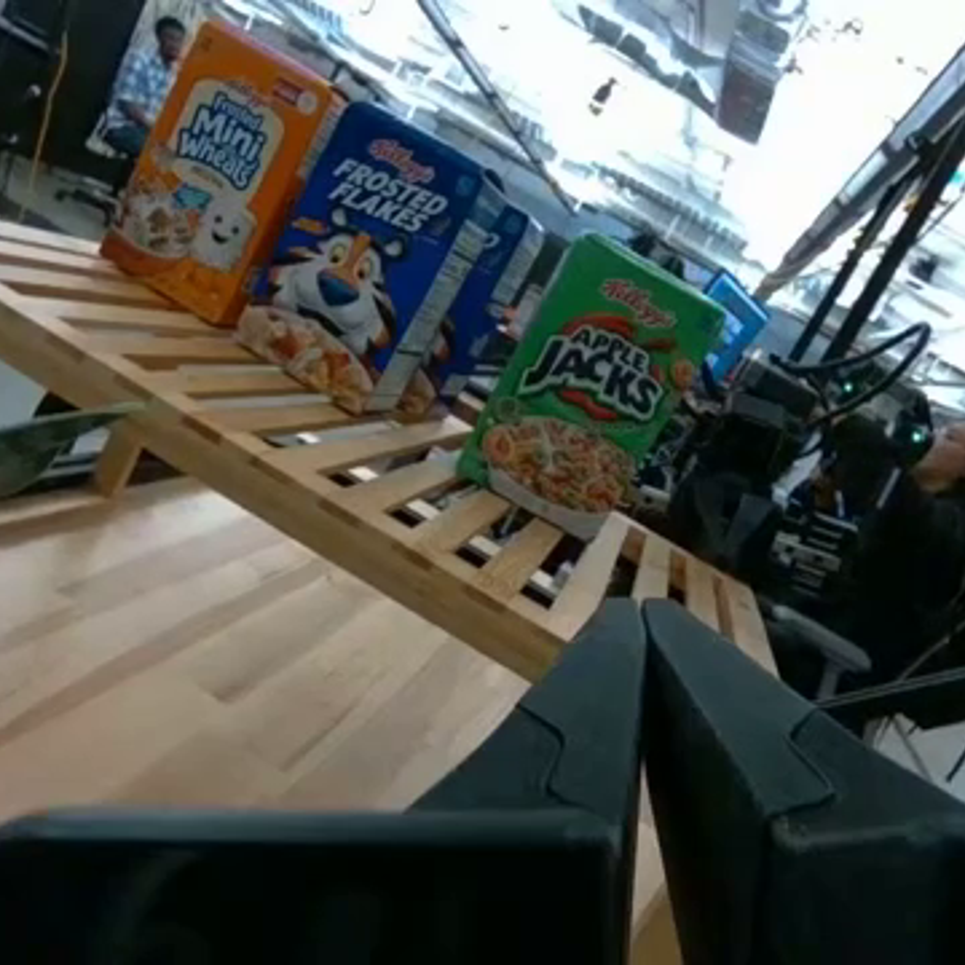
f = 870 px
How far into the scene is the orange cereal box at 250,111, counting from the camera? Use a full sentence. The z-distance from the camera to the orange cereal box at 250,111 is 39.3 centimetres.
Could you tell me how long the orange cereal box at 250,111 is in the real world? Use a full sentence. Along its longest axis, the orange cereal box at 250,111 measures 12.2 centimetres.
Report the point-to-point distance between the green box at 620,336 and the orange cereal box at 250,111. Use a full sentence. Taking depth into account, the green box at 620,336 and the orange cereal box at 250,111 are 20.2 centimetres apart.
